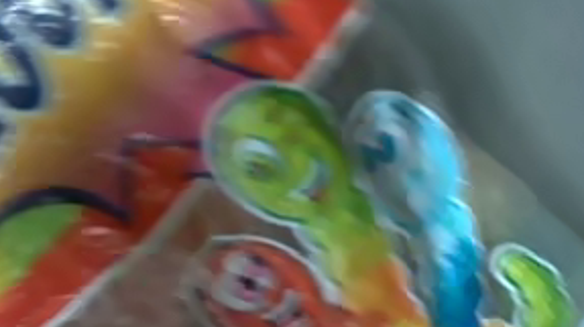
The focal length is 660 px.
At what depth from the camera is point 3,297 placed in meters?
0.11

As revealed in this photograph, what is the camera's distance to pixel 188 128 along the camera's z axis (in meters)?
0.11

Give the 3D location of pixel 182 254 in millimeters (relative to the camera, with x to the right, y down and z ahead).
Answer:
(-18, 16, 112)

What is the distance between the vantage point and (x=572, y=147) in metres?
0.12

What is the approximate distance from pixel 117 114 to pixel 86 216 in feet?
0.06

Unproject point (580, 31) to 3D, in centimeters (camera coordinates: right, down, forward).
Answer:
(5.2, -2.4, 11.7)

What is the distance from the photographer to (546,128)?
0.12 m

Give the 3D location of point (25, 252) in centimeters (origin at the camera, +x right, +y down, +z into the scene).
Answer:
(-4.3, 1.5, 11.1)

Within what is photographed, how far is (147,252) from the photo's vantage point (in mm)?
112

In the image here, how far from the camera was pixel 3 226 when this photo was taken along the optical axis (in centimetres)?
11.0

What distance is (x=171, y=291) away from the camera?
11.3 cm

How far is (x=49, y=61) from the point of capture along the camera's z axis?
0.11 meters

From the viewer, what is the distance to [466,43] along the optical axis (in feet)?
0.39

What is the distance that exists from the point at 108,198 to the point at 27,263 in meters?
0.02
